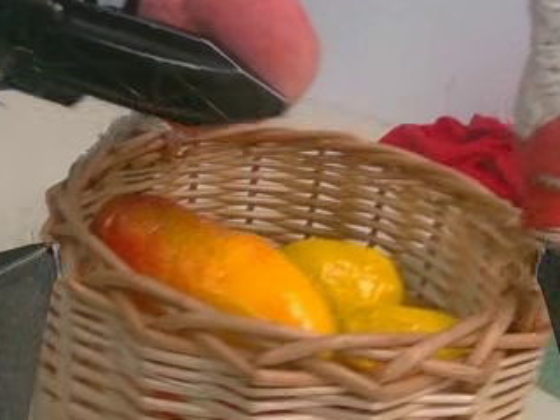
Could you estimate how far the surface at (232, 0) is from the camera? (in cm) It's about 20.3 centimetres away.
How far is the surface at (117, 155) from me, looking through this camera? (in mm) Estimated at 280 millimetres.
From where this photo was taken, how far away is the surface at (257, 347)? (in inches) Roughly 7.1 inches.
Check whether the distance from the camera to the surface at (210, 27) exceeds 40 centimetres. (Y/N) N
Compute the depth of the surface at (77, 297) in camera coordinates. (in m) I'd estimate 0.201 metres.
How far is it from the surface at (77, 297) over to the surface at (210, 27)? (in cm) Estimated: 8.9 centimetres.
